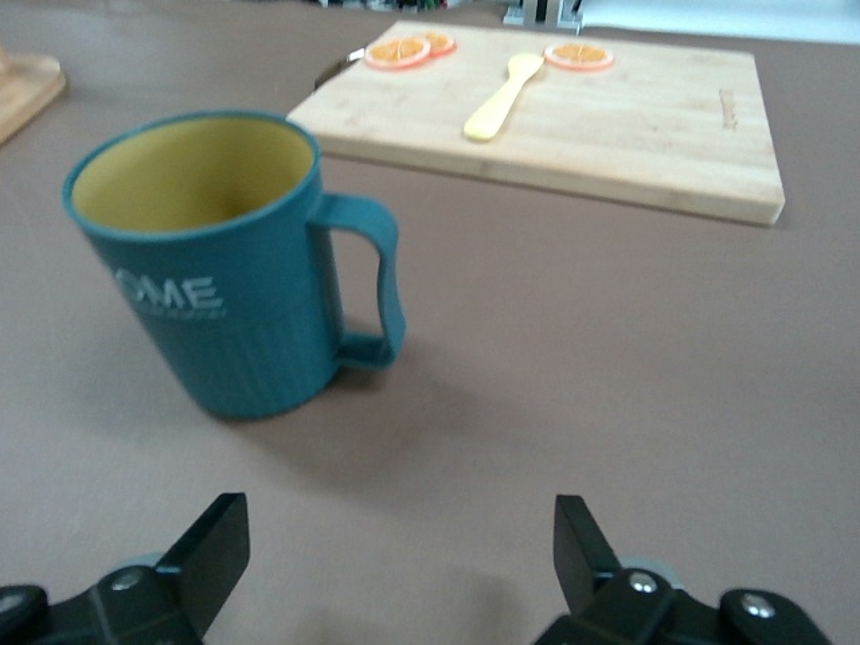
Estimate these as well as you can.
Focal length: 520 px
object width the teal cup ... 0.080m.
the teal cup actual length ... 0.119m.
